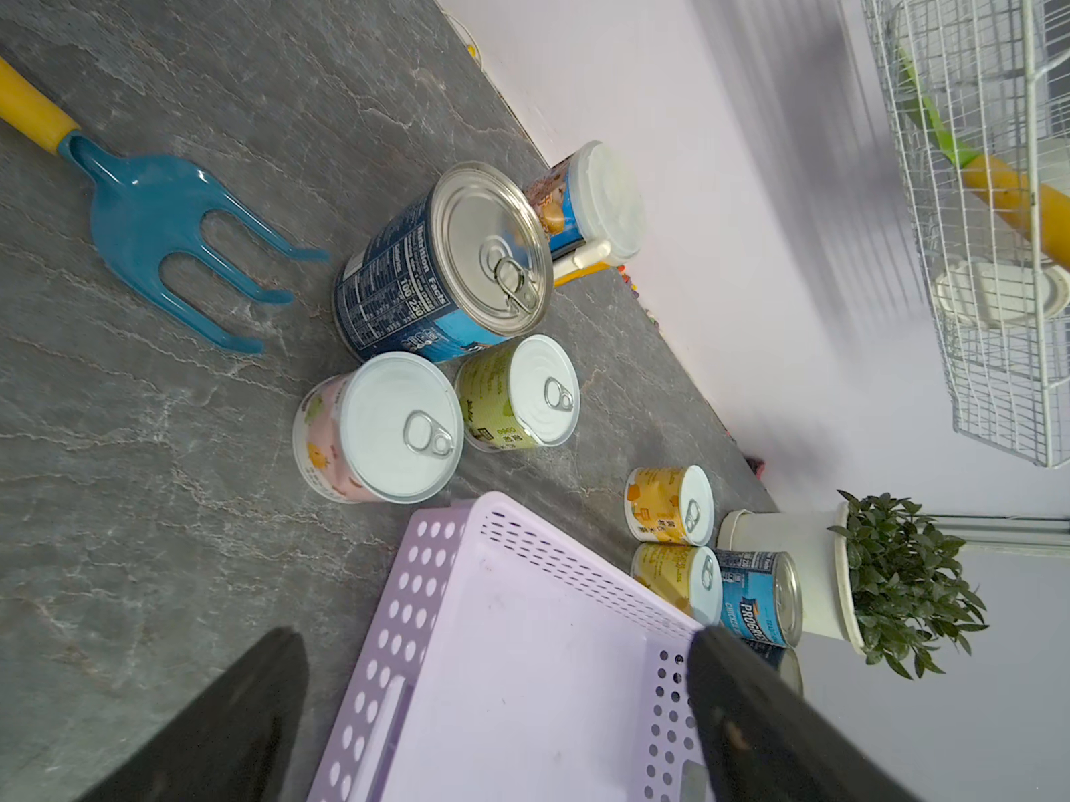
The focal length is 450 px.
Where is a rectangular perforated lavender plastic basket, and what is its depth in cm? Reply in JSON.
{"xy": [517, 689], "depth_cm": 33.3}
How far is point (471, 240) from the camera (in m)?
0.226
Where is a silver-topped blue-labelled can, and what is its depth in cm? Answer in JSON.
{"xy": [446, 285], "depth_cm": 20.7}
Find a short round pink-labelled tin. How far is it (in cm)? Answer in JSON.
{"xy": [379, 419], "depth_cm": 22.5}
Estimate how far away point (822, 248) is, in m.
0.482
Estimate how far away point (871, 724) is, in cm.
67.6
